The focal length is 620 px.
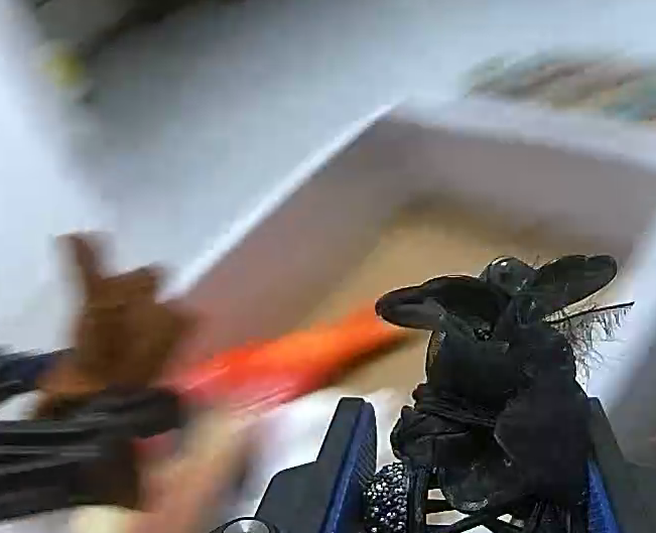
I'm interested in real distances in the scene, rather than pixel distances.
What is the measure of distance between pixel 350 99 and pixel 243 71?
887 mm

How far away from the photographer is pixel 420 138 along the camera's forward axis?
1.731 ft

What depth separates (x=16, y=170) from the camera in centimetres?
174.7

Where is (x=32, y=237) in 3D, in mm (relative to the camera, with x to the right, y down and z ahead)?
(-956, -87, 1838)

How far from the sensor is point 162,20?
428.3cm

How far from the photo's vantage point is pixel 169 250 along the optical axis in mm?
1861

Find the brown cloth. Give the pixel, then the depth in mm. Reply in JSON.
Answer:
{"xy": [110, 325], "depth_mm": 264}

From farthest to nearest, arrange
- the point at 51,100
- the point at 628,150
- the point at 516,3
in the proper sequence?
the point at 51,100 > the point at 516,3 > the point at 628,150

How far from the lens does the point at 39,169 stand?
1803 millimetres

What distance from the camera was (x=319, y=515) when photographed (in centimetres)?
9.0

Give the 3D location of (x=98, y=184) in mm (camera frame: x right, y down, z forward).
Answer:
(-994, -336, 2525)

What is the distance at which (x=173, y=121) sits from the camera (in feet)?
8.787

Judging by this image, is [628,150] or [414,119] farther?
[414,119]

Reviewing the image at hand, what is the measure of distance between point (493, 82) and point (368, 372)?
408 millimetres

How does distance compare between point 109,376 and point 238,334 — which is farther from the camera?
point 238,334

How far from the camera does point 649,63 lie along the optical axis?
0.581 m

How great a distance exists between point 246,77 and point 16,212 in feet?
4.290
